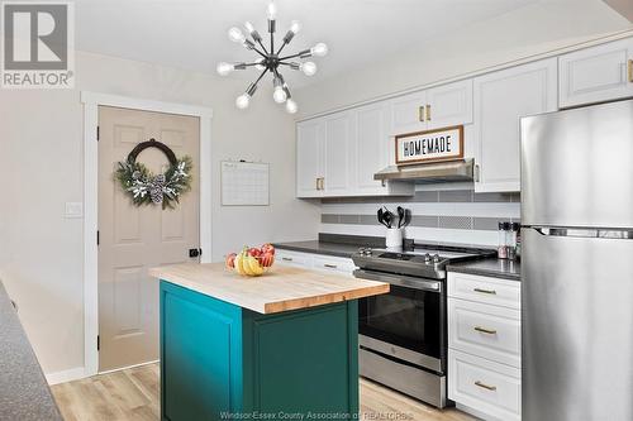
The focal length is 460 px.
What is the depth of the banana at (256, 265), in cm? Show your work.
Opposite edges: (253, 256), (253, 276)
Physical size ≈ 9.7 cm
Apparent size = 276 - 256 = 20 px
Distance = focal length · physical size / apparent size = 460 · 9.7 / 20 = 223.1 cm
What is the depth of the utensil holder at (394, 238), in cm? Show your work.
Opposite edges: (395, 227), (395, 249)
Physical size ≈ 18.3 cm
Apparent size = 249 - 227 = 22 px
Distance = focal length · physical size / apparent size = 460 · 18.3 / 22 = 382.6 cm
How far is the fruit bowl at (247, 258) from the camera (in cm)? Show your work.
Opposite edges: (226, 264), (275, 255)
Physical size ≈ 24.9 cm
Apparent size = √((275 - 226)² + (264 - 255)²) = 50 px
Distance = focal length · physical size / apparent size = 460 · 24.9 / 50 = 229.1 cm
